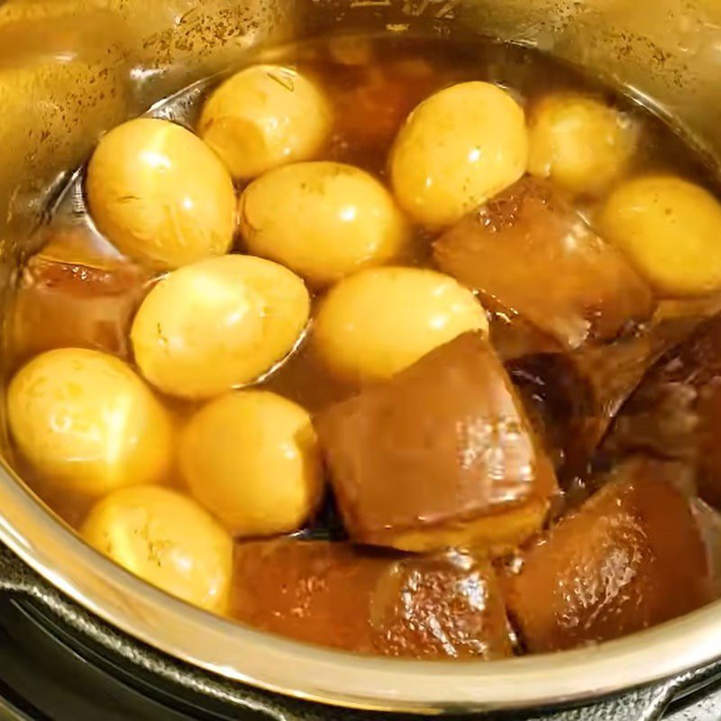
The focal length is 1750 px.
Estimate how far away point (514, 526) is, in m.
0.461
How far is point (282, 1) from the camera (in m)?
0.627
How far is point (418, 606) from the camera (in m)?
0.458
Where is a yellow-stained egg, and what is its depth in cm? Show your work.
Pixel: (219, 325)
Opposite edges: (136, 360), (305, 289)
Apparent span = √((305 - 136)² + (360 - 289)²) = 183 px
True span ≈ 5.3 cm
Distance = focal length · true span / apparent span = 1750 · 5.3 / 183 = 50.7 cm
